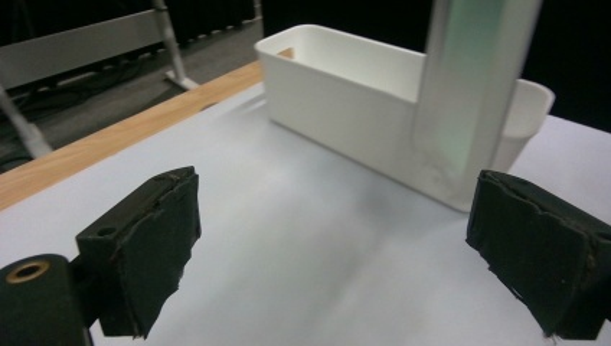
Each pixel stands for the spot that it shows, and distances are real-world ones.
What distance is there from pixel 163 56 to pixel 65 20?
0.610 m

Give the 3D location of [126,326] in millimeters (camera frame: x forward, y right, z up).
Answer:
(65, -38, -32)

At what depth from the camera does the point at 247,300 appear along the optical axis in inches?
9.08

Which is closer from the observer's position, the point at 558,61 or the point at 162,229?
the point at 162,229

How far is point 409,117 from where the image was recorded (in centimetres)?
26.0

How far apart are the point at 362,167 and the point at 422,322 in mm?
162

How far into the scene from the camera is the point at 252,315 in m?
0.223

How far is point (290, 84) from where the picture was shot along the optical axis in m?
0.331

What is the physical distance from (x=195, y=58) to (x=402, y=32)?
4.981 ft

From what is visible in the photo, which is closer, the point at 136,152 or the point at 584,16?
the point at 136,152

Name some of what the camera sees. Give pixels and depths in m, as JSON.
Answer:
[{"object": "white bin", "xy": [346, 87], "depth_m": 0.286}]

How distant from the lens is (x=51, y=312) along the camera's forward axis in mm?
49

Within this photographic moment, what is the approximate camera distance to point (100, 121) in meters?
1.531

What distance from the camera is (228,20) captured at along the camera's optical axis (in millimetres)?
2363

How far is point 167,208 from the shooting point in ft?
0.251

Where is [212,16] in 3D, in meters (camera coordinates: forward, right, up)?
(2.247, -0.671, 1.133)

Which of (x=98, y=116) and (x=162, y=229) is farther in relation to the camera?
(x=98, y=116)

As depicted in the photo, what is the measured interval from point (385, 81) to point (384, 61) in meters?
0.023
